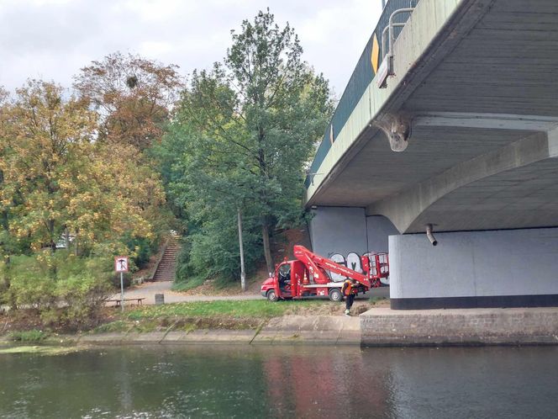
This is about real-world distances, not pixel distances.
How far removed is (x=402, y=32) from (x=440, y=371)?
33.9 feet

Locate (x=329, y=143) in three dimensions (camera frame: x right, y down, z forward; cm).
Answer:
(150, -197, 1692)

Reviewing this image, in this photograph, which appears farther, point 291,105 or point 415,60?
point 291,105

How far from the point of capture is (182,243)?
35.7 meters

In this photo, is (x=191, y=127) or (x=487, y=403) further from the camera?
(x=191, y=127)

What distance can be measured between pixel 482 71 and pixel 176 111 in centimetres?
3818

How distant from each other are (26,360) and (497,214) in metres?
16.3

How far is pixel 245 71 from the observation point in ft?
90.4

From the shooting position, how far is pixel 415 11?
718 centimetres

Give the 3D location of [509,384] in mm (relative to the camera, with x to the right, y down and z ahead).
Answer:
(5452, 4141, 13367)

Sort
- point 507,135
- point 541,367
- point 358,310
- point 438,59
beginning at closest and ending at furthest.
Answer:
point 438,59 → point 507,135 → point 541,367 → point 358,310

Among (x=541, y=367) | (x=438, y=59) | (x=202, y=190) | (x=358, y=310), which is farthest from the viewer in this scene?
(x=202, y=190)

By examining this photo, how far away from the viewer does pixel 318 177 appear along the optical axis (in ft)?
66.1

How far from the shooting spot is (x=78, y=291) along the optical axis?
2244cm

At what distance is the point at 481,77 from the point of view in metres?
7.29

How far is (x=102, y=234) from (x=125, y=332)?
5070 mm

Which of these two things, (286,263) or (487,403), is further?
(286,263)

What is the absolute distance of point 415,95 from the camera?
8336mm

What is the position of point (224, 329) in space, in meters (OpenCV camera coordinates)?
(-2.07, 4.58, 21.62)

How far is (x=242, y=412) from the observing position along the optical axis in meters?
12.1

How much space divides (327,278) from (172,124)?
2045 cm

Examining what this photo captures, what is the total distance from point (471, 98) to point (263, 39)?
20.4 m

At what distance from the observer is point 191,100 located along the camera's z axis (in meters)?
28.5
